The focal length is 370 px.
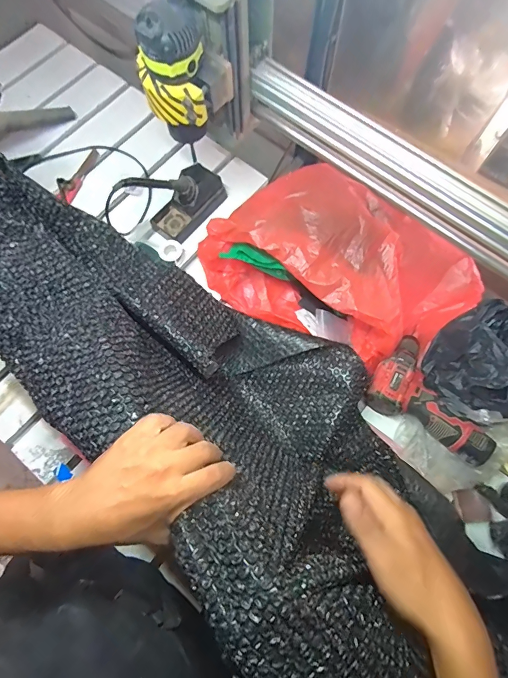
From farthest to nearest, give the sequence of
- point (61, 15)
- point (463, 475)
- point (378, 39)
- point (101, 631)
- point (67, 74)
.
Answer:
point (61, 15), point (67, 74), point (378, 39), point (463, 475), point (101, 631)

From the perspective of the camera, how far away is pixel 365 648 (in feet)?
1.006

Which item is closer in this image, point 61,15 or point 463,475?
point 463,475

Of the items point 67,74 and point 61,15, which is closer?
point 67,74

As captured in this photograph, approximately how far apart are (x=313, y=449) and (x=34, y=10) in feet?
4.090

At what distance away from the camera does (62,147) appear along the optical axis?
0.810 m

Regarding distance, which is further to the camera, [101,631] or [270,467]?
[270,467]

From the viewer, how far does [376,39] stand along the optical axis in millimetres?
749

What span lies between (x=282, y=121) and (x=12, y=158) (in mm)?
564

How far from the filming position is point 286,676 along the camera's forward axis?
0.911ft

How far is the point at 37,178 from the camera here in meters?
0.792

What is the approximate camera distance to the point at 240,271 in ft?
2.165

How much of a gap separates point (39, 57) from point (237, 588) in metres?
1.130

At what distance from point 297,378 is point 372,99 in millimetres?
667

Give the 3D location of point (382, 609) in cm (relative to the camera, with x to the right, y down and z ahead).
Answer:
(12.4, 26.1, 34.4)

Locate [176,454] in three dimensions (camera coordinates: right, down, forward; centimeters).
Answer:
(-7.1, 10.7, 33.7)

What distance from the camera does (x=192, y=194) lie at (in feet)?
2.256

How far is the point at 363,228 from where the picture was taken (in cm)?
54.6

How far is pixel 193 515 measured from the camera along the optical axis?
13.18 inches

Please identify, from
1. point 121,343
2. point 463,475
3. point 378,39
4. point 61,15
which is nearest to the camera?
point 121,343

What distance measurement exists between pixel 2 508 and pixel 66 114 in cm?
81.2

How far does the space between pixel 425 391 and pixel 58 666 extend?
550 millimetres

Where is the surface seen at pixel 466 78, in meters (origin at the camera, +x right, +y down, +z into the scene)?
(0.467, -0.570, 0.809)
